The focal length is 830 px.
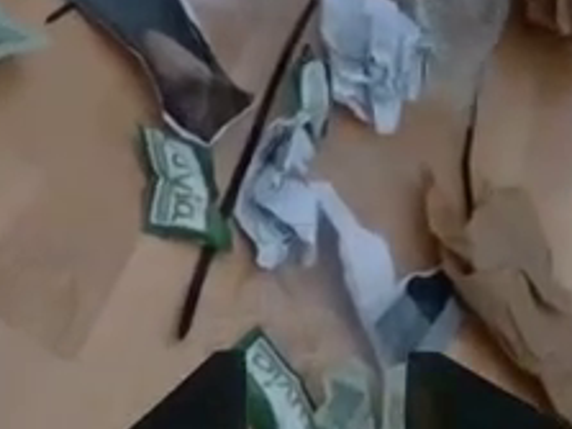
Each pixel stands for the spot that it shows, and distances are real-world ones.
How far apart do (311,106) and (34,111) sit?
0.132 m

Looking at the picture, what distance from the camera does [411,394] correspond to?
0.103m

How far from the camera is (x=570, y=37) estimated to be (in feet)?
1.802

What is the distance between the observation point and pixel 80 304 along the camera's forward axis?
28.3 cm

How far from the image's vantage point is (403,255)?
389 mm

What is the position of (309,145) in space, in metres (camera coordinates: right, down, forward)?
(0.010, -0.031, 0.375)

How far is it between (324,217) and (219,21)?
0.106m

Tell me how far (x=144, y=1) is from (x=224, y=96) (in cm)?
5.2

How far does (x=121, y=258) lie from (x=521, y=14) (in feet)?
1.202

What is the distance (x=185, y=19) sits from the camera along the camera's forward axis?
362 millimetres

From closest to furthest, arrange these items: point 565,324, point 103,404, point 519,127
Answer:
point 103,404, point 565,324, point 519,127

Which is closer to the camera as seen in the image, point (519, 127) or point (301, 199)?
point (301, 199)

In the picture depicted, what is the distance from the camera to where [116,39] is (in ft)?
1.131

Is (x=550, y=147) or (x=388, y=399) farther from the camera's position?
(x=550, y=147)

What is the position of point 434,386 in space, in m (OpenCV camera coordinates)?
(0.017, 0.020, 0.095)

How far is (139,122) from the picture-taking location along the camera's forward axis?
0.334 m

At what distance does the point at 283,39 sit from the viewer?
1.337ft

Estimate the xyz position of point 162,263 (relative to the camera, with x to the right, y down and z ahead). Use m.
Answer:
(-0.046, 0.018, 0.310)

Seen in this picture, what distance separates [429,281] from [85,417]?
0.180m

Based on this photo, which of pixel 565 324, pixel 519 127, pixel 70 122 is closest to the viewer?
pixel 70 122

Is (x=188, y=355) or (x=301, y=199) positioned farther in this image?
(x=301, y=199)

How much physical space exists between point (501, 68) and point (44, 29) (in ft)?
0.967

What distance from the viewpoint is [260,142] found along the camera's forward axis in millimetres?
366
